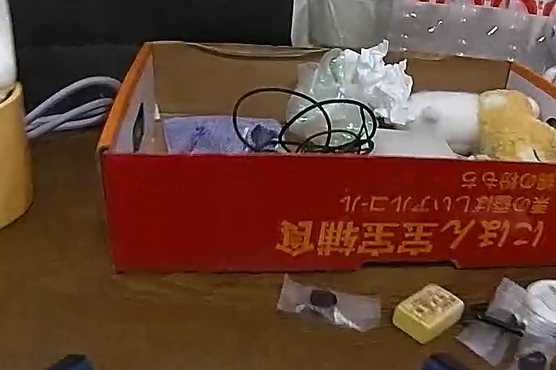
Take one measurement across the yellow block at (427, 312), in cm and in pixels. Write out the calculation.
Real size ~ 2.5 cm
Edges: (411, 294), (445, 332)
Apparent size = sqrt((445 - 411)**2 + (332 - 294)**2) = 51 px
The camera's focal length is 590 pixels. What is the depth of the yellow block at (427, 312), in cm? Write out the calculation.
Depth = focal length * real size / apparent size = 590 * 2.5 / 51 = 28.9 cm
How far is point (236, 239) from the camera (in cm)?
30.1
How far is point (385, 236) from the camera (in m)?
0.307
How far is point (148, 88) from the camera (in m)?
0.440
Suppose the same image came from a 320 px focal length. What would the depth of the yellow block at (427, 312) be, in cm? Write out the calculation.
Depth = focal length * real size / apparent size = 320 * 2.5 / 51 = 15.7 cm
